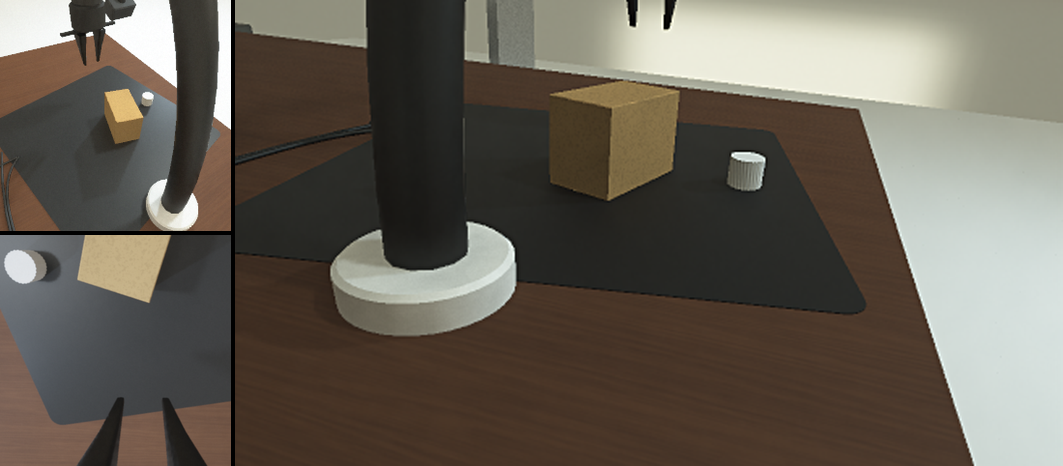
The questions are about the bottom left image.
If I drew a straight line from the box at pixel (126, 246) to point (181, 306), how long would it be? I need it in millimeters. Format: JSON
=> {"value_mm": 108}
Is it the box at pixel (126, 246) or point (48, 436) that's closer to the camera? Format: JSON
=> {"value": "box at pixel (126, 246)"}
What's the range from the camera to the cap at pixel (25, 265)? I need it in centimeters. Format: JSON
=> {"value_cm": 23.5}
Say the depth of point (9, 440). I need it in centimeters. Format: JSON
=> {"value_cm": 36.8}
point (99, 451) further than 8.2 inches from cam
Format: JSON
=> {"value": false}
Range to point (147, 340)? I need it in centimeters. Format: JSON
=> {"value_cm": 27.4}
